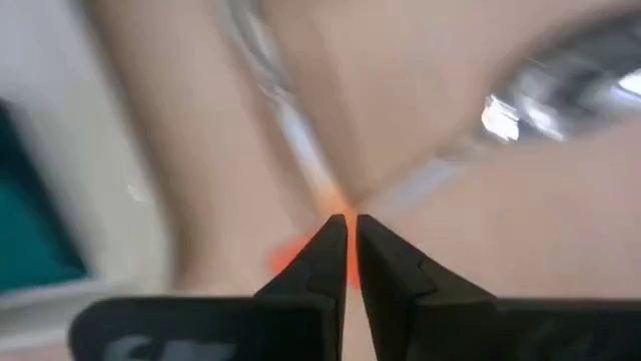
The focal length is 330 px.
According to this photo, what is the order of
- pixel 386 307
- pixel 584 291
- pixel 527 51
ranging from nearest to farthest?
1. pixel 386 307
2. pixel 527 51
3. pixel 584 291

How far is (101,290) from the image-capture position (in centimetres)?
20.5

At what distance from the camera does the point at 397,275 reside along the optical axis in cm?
7.0

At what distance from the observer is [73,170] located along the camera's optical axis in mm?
187

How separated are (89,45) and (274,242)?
139 mm

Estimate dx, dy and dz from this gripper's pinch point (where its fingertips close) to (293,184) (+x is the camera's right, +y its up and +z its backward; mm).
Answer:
(-23, 16, -61)

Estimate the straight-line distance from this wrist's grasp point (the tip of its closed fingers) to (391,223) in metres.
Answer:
0.064

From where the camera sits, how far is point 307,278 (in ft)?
0.220

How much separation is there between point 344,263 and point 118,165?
0.157 m

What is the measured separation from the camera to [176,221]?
187mm

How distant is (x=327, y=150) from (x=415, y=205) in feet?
0.169

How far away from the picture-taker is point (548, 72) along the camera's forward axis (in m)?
0.137

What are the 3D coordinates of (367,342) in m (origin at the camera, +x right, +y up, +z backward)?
(0.028, -0.095, -0.188)

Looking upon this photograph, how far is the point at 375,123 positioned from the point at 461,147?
4.2 cm

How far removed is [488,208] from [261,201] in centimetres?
11.4

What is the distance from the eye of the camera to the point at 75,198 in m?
0.191

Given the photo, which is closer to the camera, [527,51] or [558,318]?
[558,318]

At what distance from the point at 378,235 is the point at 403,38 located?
9.6 centimetres

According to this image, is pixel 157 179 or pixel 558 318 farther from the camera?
pixel 157 179

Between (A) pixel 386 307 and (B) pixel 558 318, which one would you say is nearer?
(B) pixel 558 318

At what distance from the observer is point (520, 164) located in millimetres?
149

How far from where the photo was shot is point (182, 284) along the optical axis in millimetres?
199

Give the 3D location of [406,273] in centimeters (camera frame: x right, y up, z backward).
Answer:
(1.9, -2.0, -6.9)

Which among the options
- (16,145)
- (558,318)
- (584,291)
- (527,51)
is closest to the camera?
(558,318)

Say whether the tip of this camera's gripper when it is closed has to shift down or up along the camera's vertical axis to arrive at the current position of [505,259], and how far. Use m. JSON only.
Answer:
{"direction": "down", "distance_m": 0.022}

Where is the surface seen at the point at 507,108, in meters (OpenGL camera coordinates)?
(0.084, 0.031, -0.144)

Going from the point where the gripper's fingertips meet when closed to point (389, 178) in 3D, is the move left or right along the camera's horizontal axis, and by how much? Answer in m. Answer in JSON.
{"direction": "right", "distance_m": 0.024}
